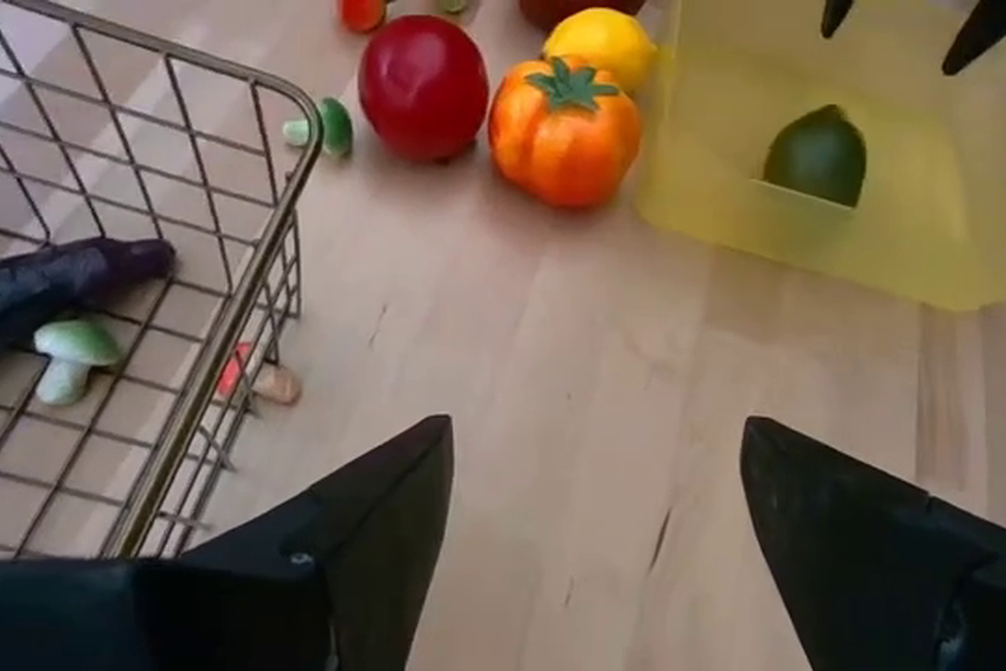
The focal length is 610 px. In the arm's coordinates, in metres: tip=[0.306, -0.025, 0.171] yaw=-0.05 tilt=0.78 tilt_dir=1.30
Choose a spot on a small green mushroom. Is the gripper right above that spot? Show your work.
Small green mushroom: at (338, 122)
Going straight down, the gripper lands at: (482, 542)
Gap right in the image ≈ -0.087 m
Gap up in the image ≈ 0.204 m
Image right, in the arm's axes = (cos(yaw), sin(yaw)) = (cos(-0.05), sin(-0.05)) = (0.999, -0.050)
Image up, in the arm's axes = (-sin(yaw), cos(yaw)) = (0.050, 0.999)
Move = gap right × image right + gap up × image up = -0.087 × (0.999, -0.050) + 0.204 × (0.050, 0.999) = (-0.077, 0.208) m
Goal = tip + move = (0.306, -0.025) + (-0.077, 0.208) = (0.229, 0.183) m
Length of the move = √((-0.077)² + 0.208²) = 0.222 m
Lined up (within 0.02 m)? 0.222 ≥ 0.02, so no
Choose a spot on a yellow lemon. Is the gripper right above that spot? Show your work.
Yellow lemon: at (598, 36)
Going straight down, the gripper lands at: (482, 542)
Gap right in the image ≈ 0.049 m
Gap up in the image ≈ 0.269 m
Image right, in the arm's axes = (cos(yaw), sin(yaw)) = (cos(-0.05), sin(-0.05)) = (0.999, -0.050)
Image up, in the arm's axes = (-sin(yaw), cos(yaw)) = (0.050, 0.999)
Move = gap right × image right + gap up × image up = 0.049 × (0.999, -0.050) + 0.269 × (0.050, 0.999) = (0.062, 0.266) m
Goal = tip + move = (0.306, -0.025) + (0.062, 0.266) = (0.368, 0.241) m
Length of the move = √(0.062² + 0.266²) = 0.273 m
Lined up (within 0.02 m)? 0.273 ≥ 0.02, so no
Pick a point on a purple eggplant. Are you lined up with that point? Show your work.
Purple eggplant: at (6, 295)
Going straight down, the gripper lands at: (482, 542)
Gap right in the image ≈ -0.200 m
Gap up in the image ≈ 0.086 m
Image right, in the arm's axes = (cos(yaw), sin(yaw)) = (cos(-0.05), sin(-0.05)) = (0.999, -0.050)
Image up, in the arm's axes = (-sin(yaw), cos(yaw)) = (0.050, 0.999)
Move = gap right × image right + gap up × image up = -0.200 × (0.999, -0.050) + 0.086 × (0.050, 0.999) = (-0.196, 0.096) m
Goal = tip + move = (0.306, -0.025) + (-0.196, 0.096) = (0.110, 0.071) m
Length of the move = √((-0.196)² + 0.096²) = 0.218 m
Lined up (within 0.02 m)? 0.218 ≥ 0.02, so no
